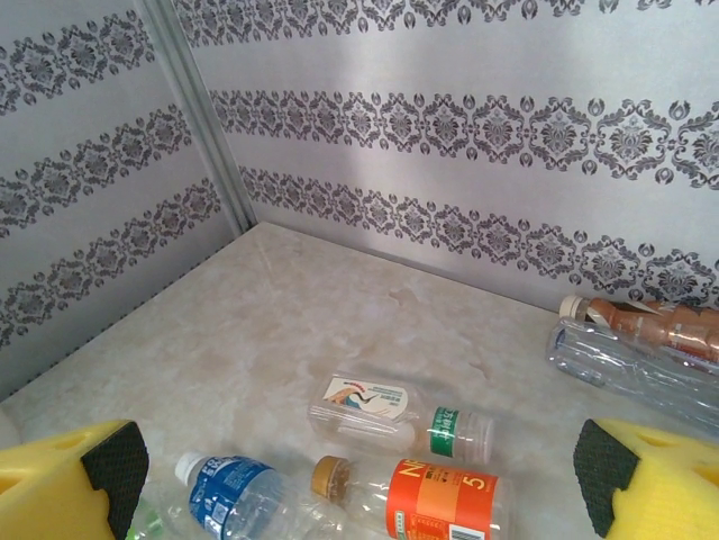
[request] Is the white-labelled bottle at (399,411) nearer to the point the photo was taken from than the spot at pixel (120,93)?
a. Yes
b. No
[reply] a
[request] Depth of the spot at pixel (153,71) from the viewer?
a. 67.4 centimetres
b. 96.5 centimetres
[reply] a
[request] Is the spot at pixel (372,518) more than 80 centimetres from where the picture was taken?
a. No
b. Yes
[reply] a
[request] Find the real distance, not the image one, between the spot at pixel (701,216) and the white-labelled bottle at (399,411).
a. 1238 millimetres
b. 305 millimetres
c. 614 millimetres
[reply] b
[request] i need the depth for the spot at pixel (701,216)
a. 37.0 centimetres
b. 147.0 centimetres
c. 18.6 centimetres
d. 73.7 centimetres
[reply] a
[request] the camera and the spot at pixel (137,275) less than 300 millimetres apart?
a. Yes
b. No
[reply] b
